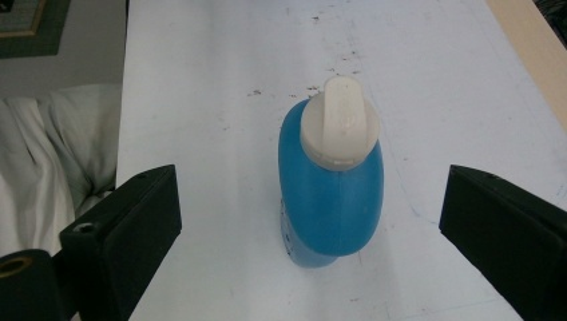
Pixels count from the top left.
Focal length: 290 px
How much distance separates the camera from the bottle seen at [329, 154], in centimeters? 11.6 cm
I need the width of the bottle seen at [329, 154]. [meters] 0.049 m
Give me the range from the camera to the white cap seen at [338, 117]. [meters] 0.111 m
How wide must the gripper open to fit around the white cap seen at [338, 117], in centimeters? 3.2 cm
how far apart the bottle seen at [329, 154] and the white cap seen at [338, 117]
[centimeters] 1.5 cm
